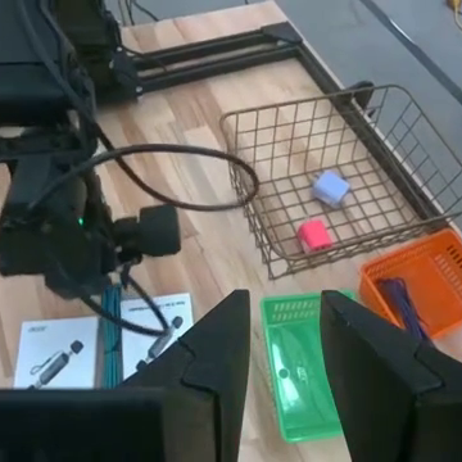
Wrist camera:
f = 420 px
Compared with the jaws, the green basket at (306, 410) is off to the right.
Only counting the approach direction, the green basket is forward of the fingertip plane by 27.9cm.
